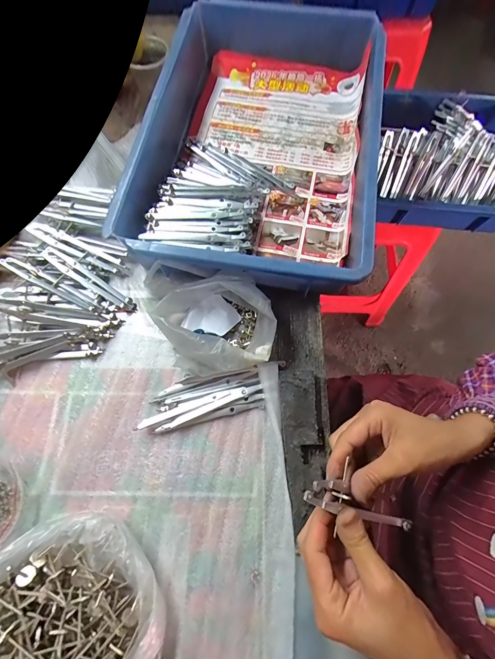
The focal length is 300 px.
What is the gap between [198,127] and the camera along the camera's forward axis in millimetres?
482

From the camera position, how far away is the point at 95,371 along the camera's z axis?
14.19 inches

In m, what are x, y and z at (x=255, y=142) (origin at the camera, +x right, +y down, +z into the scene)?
(0.013, -0.283, 0.467)

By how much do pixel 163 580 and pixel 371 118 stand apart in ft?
1.90

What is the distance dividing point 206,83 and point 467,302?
1.10 meters

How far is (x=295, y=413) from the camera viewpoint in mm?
329

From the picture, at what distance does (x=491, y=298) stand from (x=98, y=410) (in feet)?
4.38

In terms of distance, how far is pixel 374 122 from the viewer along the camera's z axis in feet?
1.28

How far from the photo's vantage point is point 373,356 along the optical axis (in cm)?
100.6

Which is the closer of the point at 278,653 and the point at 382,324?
the point at 278,653

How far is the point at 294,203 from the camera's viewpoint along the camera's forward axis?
0.43 metres

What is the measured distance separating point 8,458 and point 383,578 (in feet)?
1.21

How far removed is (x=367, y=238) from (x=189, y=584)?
0.39m

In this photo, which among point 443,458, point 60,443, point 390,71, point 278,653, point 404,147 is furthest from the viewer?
point 390,71

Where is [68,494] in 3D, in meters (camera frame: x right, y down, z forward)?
(-0.187, 0.174, 0.317)

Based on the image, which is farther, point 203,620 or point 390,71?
point 390,71

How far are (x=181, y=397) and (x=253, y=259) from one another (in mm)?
172

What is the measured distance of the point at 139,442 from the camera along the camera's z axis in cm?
33.6

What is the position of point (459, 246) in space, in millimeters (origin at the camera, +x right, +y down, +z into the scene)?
(713, -277, 1019)

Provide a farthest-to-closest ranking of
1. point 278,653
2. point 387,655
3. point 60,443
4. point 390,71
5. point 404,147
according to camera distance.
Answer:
point 390,71, point 404,147, point 60,443, point 278,653, point 387,655

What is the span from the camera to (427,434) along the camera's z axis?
0.25 metres

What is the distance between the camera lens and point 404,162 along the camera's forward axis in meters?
0.54

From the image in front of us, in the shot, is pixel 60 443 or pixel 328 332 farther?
pixel 328 332
